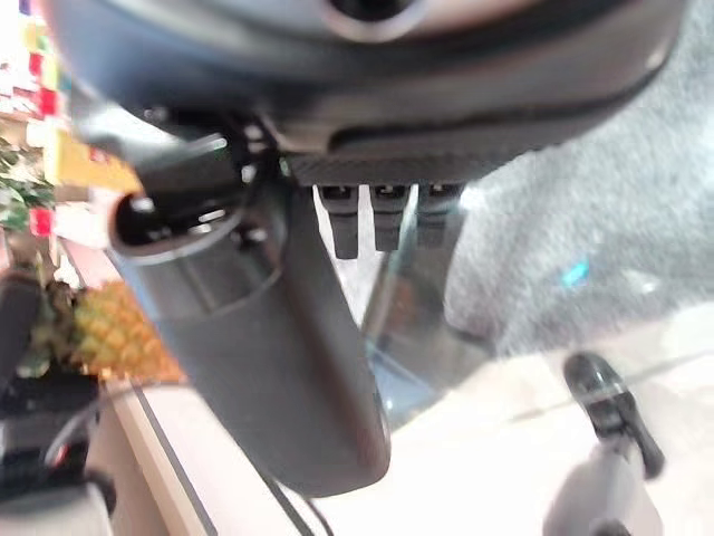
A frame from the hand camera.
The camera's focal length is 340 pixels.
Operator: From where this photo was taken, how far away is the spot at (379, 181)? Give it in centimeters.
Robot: 7.3
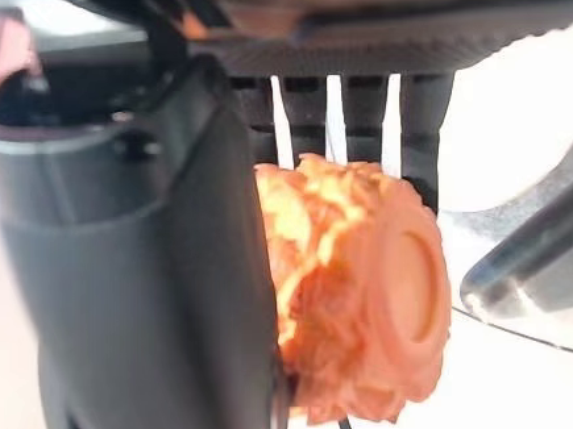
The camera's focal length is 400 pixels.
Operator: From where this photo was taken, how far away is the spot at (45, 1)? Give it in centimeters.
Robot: 5.0
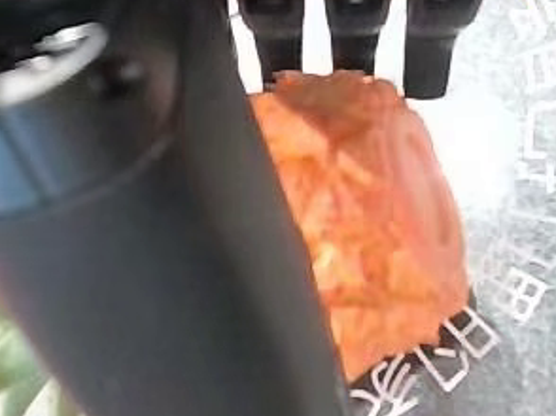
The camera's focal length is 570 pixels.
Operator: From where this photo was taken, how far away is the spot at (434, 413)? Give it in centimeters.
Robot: 16.6
